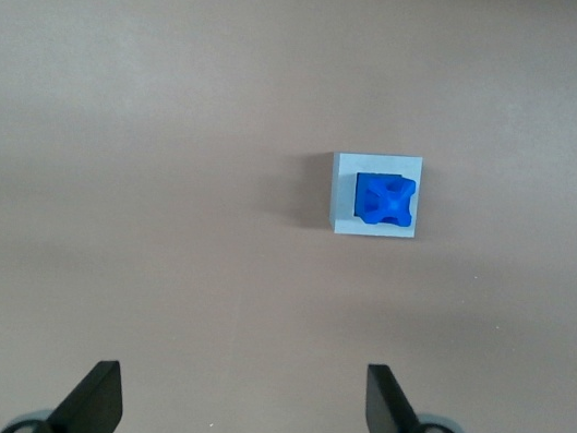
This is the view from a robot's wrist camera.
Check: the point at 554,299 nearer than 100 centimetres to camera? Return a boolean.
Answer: true
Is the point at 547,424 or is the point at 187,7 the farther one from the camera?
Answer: That's the point at 547,424.
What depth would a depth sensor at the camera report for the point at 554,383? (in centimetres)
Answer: Estimated at 59.6 centimetres.
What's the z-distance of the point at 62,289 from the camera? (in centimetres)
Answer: 57.4 centimetres from the camera.
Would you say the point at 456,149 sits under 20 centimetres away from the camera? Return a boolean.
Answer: false
